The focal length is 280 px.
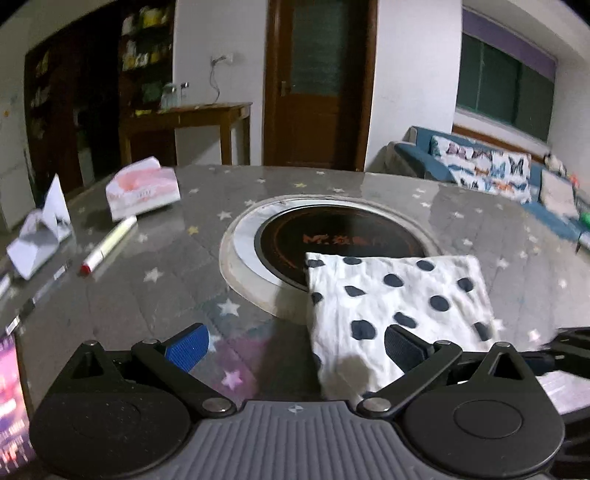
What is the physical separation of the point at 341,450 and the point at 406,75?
2.42 metres

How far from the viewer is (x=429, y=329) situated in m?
0.20

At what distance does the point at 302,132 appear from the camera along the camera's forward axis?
7.315 feet

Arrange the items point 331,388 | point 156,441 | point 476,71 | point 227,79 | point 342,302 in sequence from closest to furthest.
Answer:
point 156,441 < point 331,388 < point 342,302 < point 227,79 < point 476,71

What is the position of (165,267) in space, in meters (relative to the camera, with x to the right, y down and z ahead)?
(-0.153, 0.008, 0.294)

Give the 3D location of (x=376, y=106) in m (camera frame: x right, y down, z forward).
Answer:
(0.632, -1.234, 1.894)

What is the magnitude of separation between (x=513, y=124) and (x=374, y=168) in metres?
2.21

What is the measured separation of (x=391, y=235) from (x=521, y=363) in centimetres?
33.8

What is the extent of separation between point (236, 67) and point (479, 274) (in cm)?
223.3

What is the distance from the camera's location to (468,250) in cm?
36.4

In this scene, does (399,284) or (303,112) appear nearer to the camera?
(399,284)

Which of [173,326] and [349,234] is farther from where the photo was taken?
[349,234]

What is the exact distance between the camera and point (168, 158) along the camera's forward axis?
2.14 metres

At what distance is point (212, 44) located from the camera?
1.60 metres

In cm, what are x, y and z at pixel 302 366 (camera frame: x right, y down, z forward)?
(0.4, 8.2, 20.1)

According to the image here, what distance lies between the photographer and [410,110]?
1.88 metres

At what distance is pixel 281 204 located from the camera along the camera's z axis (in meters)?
0.46

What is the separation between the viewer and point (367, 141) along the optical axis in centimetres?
204.6

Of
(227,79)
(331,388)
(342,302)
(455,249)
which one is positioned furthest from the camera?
(227,79)

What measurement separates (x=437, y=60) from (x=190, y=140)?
7.281ft

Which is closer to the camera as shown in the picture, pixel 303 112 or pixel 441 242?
pixel 441 242

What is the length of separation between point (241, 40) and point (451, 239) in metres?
2.18

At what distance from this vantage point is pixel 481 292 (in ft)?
0.77
